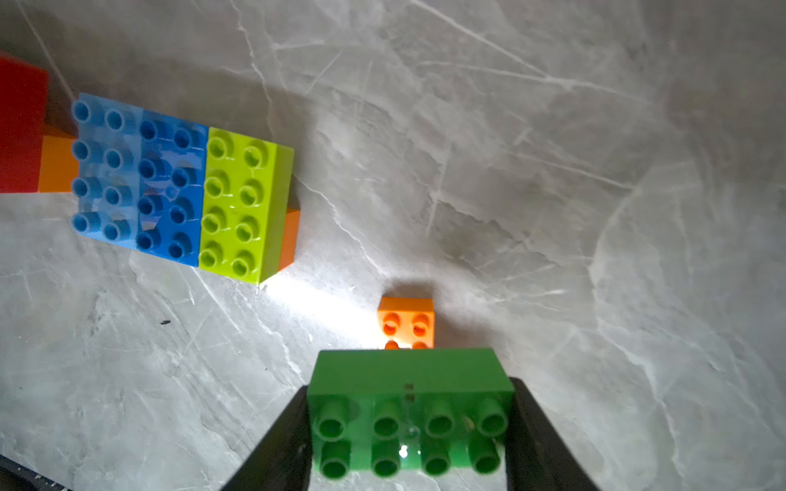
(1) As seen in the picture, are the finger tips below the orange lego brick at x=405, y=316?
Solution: yes
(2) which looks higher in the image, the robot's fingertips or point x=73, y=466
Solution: the robot's fingertips
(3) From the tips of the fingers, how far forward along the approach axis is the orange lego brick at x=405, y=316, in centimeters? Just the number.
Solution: 5.8
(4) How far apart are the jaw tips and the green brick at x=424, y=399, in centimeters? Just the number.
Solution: 1.7
